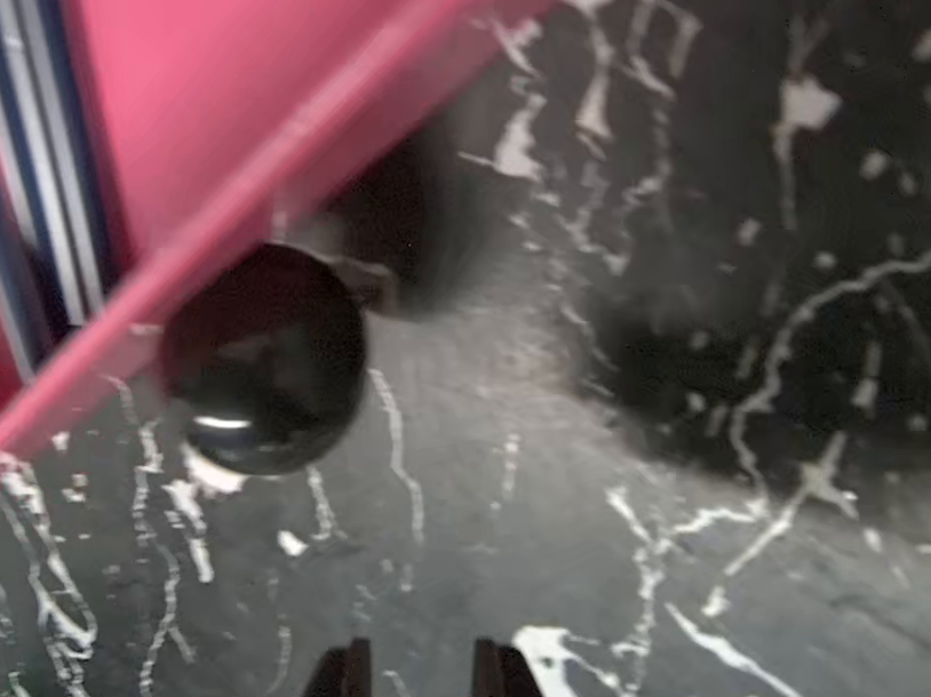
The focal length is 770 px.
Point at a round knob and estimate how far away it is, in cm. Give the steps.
Position in the image: (263, 360)
Endpoints: (183, 434), (356, 300)
Size in pixels = √((356 - 183)² + (434 - 300)²) = 219 px
Actual size ≈ 2.8 cm
Distance from the camera = focal length × actual size / size in pixels = 770 × 2.8 / 219 = 9.8 cm
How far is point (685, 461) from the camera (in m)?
0.109
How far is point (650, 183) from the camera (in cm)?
9.9
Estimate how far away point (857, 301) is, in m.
0.091
